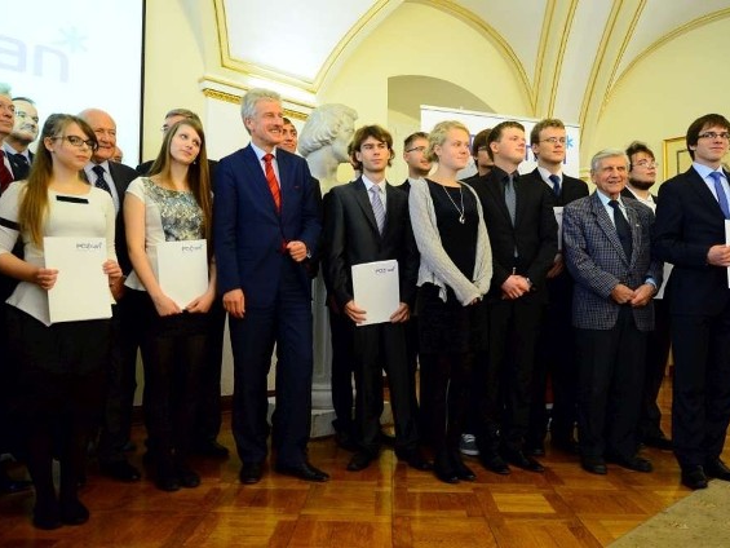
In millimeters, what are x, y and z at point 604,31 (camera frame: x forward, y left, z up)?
(6132, -2329, 2359)

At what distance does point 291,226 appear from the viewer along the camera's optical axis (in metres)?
2.53

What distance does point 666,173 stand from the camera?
6.47 metres

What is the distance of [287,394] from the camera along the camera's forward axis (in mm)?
2547

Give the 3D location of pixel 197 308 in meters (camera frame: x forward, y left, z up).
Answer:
(2.37, 0.63, -0.13)

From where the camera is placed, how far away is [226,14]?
4275 millimetres

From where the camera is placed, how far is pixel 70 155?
2.06m

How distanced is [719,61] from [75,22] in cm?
580

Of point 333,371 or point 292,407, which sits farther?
point 333,371

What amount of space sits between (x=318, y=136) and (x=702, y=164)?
1.76 meters

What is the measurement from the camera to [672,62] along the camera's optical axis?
6.51m

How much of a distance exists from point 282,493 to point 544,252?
1470 mm

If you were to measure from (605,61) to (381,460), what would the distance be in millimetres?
5205

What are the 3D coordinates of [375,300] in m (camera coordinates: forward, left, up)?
(2.62, -0.04, -0.11)

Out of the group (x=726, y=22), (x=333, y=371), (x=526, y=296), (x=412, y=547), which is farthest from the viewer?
(x=726, y=22)

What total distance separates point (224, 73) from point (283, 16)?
60 cm

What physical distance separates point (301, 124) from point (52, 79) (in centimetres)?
183

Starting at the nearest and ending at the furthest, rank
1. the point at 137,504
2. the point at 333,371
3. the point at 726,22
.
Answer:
the point at 137,504 → the point at 333,371 → the point at 726,22

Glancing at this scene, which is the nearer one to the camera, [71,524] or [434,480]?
[71,524]

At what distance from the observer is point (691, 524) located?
81.9 inches

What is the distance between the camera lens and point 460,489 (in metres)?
2.40

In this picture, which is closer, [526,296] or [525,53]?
[526,296]

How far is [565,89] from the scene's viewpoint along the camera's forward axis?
647 centimetres
